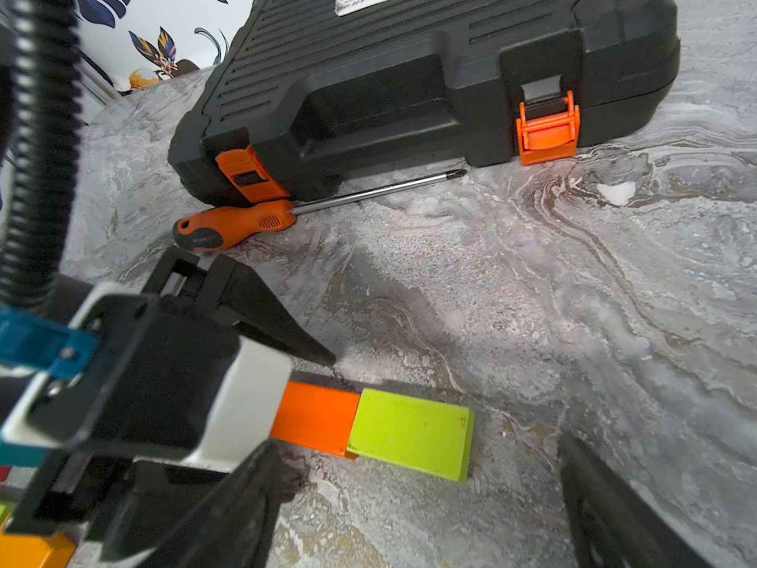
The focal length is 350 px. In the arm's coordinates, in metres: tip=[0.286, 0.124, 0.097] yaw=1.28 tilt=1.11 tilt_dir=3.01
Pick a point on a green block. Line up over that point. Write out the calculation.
Green block: pixel (416, 434)
Spot straight below the gripper: (481, 490)
Error right in the picture ~ -0.027 m
Error up in the picture ~ 0.021 m
Picture right, in the arm's axes = (cos(yaw), sin(yaw)) = (cos(1.28), sin(1.28)) = (0.287, 0.958)
Picture up, in the arm's axes = (-sin(yaw), cos(yaw)) = (-0.958, 0.287)
Move = error right * picture right + error up * picture up = -0.027 * (0.287, 0.958) + 0.021 * (-0.958, 0.287) = (-0.028, -0.020) m
Goal = tip + move = (0.286, 0.124) + (-0.028, -0.020) = (0.258, 0.104) m
Length of the move = sqrt((-0.028)**2 + (-0.020)**2) = 0.034 m
Lined up before moving (within 0.02 m)? 0.034 >= 0.02, so no
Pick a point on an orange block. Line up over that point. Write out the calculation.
Orange block: pixel (315, 416)
Spot straight below the gripper: (481, 490)
Error right in the picture ~ -0.086 m
Error up in the picture ~ 0.033 m
Picture right, in the arm's axes = (cos(yaw), sin(yaw)) = (cos(1.28), sin(1.28)) = (0.287, 0.958)
Picture up, in the arm's axes = (-sin(yaw), cos(yaw)) = (-0.958, 0.287)
Move = error right * picture right + error up * picture up = -0.086 * (0.287, 0.958) + 0.033 * (-0.958, 0.287) = (-0.056, -0.073) m
Goal = tip + move = (0.286, 0.124) + (-0.056, -0.073) = (0.230, 0.051) m
Length of the move = sqrt((-0.056)**2 + (-0.073)**2) = 0.092 m
Lined up before moving (within 0.02 m)? 0.092 >= 0.02, so no
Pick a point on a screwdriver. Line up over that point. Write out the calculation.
Screwdriver: pixel (214, 229)
Spot straight below the gripper: (481, 490)
Error right in the picture ~ -0.204 m
Error up in the picture ~ 0.174 m
Picture right, in the arm's axes = (cos(yaw), sin(yaw)) = (cos(1.28), sin(1.28)) = (0.287, 0.958)
Picture up, in the arm's axes = (-sin(yaw), cos(yaw)) = (-0.958, 0.287)
Move = error right * picture right + error up * picture up = -0.204 * (0.287, 0.958) + 0.174 * (-0.958, 0.287) = (-0.225, -0.145) m
Goal = tip + move = (0.286, 0.124) + (-0.225, -0.145) = (0.061, -0.021) m
Length of the move = sqrt((-0.225)**2 + (-0.145)**2) = 0.268 m
Lined up before moving (within 0.02 m)? 0.268 >= 0.02, so no
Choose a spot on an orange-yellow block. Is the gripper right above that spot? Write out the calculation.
Orange-yellow block: pixel (19, 558)
Spot straight below the gripper: (481, 490)
Error right in the picture ~ -0.280 m
Error up in the picture ~ -0.032 m
Picture right, in the arm's axes = (cos(yaw), sin(yaw)) = (cos(1.28), sin(1.28)) = (0.287, 0.958)
Picture up, in the arm's axes = (-sin(yaw), cos(yaw)) = (-0.958, 0.287)
Move = error right * picture right + error up * picture up = -0.280 * (0.287, 0.958) + (-0.032) * (-0.958, 0.287) = (-0.050, -0.277) m
Goal = tip + move = (0.286, 0.124) + (-0.050, -0.277) = (0.236, -0.153) m
Length of the move = sqrt((-0.050)**2 + (-0.277)**2) = 0.281 m
Lined up (within 0.02 m)? 0.281 >= 0.02, so no
